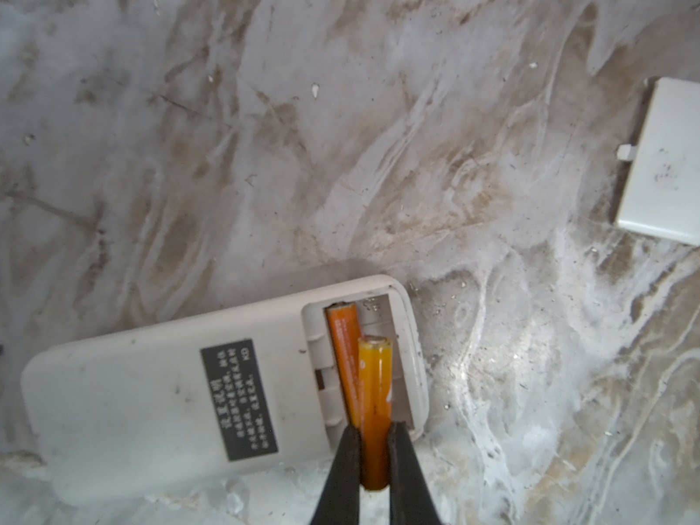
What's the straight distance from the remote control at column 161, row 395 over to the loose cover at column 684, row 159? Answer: 0.190 metres.
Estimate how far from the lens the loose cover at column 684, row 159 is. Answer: 0.094 metres.
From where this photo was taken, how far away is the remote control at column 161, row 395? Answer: 0.099 metres.
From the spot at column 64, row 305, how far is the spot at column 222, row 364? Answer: 0.072 metres.
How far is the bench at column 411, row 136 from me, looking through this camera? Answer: 0.105 metres.
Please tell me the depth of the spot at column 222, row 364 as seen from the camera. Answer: 0.097 metres.
